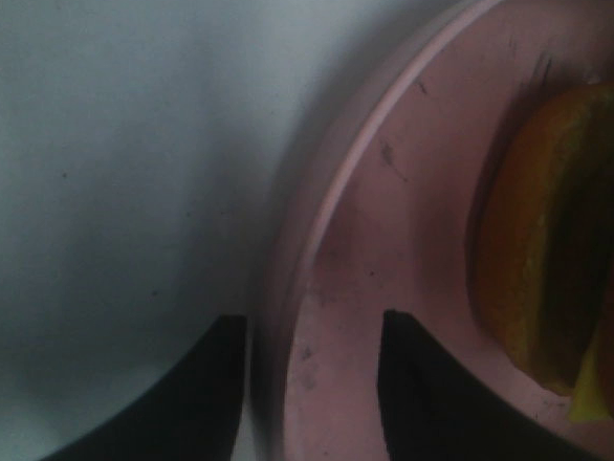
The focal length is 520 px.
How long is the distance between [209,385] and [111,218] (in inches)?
1.96

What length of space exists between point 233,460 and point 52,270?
0.231ft

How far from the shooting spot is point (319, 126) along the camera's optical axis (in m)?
0.14

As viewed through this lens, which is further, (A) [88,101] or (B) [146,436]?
(A) [88,101]

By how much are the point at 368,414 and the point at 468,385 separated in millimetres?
80

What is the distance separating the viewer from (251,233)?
0.14 m

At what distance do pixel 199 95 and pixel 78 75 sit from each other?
0.086 ft

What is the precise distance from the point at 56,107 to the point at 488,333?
0.15 meters

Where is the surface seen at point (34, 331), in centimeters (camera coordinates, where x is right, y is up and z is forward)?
(-5.7, -2.1, 11.3)

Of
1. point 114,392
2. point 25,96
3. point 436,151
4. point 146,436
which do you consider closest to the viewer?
point 146,436

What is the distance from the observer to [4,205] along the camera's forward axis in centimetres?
10.5

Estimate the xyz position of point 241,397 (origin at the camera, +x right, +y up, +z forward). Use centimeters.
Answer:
(-1.4, -3.5, 11.2)

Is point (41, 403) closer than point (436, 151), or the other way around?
point (41, 403)

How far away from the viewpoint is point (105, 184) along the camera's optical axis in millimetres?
115

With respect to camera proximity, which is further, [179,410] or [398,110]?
[398,110]

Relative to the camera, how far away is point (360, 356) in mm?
153

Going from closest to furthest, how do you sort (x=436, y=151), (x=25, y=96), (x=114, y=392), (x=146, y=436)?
1. (x=146, y=436)
2. (x=25, y=96)
3. (x=114, y=392)
4. (x=436, y=151)

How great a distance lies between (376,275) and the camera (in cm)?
14.9

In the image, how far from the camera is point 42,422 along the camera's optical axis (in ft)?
0.39

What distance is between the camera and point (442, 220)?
157mm

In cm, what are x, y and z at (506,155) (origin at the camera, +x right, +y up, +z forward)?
(6.1, 2.3, 16.0)

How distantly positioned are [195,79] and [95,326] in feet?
0.20

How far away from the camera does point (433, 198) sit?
15.3 cm
